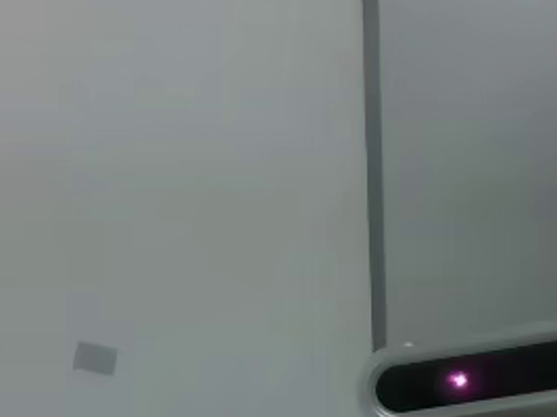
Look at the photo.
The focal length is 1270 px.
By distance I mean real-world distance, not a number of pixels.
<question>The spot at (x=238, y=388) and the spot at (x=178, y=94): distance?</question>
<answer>The actual distance between the spot at (x=238, y=388) and the spot at (x=178, y=94) is close to 20 cm.</answer>
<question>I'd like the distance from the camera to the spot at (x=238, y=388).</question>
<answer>The spot at (x=238, y=388) sits 85 cm from the camera.</answer>
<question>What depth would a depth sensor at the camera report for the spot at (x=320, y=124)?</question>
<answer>The depth of the spot at (x=320, y=124) is 86 cm.</answer>
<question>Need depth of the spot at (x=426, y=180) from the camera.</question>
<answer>The distance from the camera to the spot at (x=426, y=180) is 88 cm.</answer>
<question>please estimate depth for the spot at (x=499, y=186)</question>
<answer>Along the camera's viewing axis, the spot at (x=499, y=186) is 89 cm out.</answer>
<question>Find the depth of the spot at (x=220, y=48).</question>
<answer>The spot at (x=220, y=48) has a depth from the camera of 86 cm.</answer>
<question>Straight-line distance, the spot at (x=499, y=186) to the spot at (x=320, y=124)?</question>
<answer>distance from the spot at (x=499, y=186) to the spot at (x=320, y=124) is roughly 13 cm</answer>
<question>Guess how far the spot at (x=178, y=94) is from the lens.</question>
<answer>The spot at (x=178, y=94) appears at a camera distance of 86 cm.</answer>
